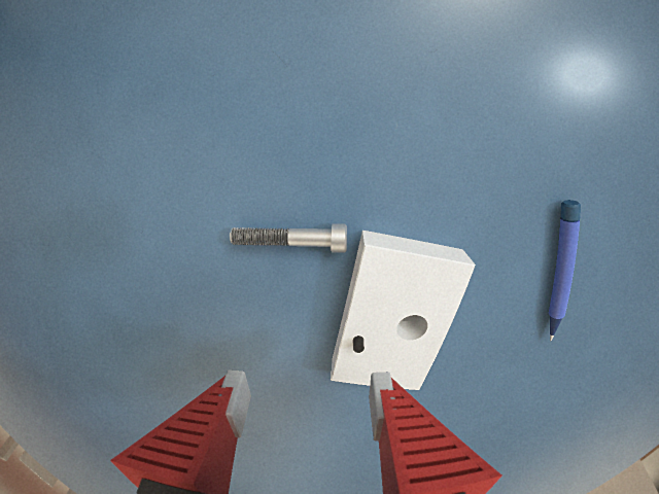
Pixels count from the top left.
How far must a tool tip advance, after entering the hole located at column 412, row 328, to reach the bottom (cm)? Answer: 1.6 centimetres.
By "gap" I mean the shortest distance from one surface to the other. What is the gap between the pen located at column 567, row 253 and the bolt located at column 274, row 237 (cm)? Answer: 10.8 centimetres.
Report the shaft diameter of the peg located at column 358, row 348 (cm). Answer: 0.5 centimetres.
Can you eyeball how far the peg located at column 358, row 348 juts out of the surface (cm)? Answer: 0.6 centimetres.
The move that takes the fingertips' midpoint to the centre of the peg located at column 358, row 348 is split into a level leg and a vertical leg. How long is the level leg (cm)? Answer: 2.0 centimetres.
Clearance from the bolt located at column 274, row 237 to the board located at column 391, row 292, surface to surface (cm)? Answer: 0.6 centimetres.
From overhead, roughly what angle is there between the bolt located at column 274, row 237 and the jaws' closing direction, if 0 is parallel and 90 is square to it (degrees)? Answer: 1 degree.
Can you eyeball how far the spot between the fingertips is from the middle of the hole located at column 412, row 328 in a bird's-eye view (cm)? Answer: 4.4 centimetres.
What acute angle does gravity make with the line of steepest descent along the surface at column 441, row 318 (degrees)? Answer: 90 degrees.
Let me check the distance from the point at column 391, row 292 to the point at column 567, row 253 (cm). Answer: 9.6 centimetres.
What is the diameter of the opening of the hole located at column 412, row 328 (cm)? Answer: 1.5 centimetres.
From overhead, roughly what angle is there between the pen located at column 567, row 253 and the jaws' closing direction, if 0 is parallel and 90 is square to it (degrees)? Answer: 80 degrees.
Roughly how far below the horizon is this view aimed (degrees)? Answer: 67 degrees.
